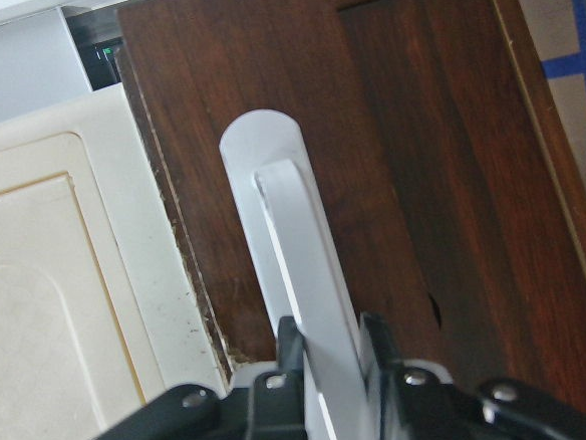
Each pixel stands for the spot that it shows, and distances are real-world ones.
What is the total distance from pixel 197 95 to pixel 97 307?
0.117 metres

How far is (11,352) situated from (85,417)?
0.047m

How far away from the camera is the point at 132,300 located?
229 millimetres

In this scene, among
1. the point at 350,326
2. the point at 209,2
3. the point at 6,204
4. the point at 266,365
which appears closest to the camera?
the point at 266,365

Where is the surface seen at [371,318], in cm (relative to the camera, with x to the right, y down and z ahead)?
(2.5, 3.1, 14.6)

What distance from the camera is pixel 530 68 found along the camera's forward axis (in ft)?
0.799

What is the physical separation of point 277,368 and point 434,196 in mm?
151

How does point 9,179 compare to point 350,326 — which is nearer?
point 350,326

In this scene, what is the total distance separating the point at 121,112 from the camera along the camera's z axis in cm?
23.0

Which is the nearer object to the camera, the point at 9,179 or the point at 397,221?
the point at 397,221

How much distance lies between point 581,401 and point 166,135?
243 mm

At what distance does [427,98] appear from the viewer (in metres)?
0.240

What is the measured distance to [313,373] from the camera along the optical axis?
14.1 centimetres

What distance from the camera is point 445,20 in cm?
24.2

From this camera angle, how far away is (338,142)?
18.3 centimetres

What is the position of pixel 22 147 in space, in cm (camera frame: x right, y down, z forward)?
(-13.0, -3.5, 22.6)

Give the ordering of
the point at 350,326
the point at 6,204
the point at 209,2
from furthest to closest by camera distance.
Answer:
1. the point at 6,204
2. the point at 209,2
3. the point at 350,326

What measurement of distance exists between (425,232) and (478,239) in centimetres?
2.8

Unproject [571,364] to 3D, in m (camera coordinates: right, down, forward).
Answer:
(0.144, 0.075, 0.241)

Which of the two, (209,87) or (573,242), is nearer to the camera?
(209,87)

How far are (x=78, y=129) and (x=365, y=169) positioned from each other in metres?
0.142

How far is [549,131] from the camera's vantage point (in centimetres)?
24.3

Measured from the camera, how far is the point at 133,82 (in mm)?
224
